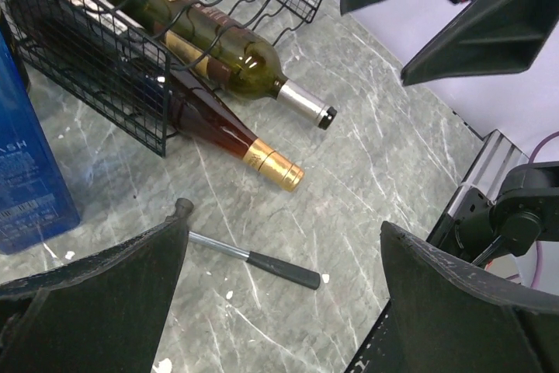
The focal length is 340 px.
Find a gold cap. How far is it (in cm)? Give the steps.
Location: (264, 159)
Opposite edges: (249, 148), (297, 183)
Size in pixels = sqrt((297 - 249)**2 + (183 - 148)**2) = 59 px
Actual size ~ 6.0 cm
Distance from the camera = focal length * actual size / size in pixels = 340 * 6.0 / 59 = 34.6 cm
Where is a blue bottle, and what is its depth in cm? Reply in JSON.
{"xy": [22, 209], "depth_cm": 22.8}
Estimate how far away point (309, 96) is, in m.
0.385
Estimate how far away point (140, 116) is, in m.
0.355
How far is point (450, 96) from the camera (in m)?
0.642
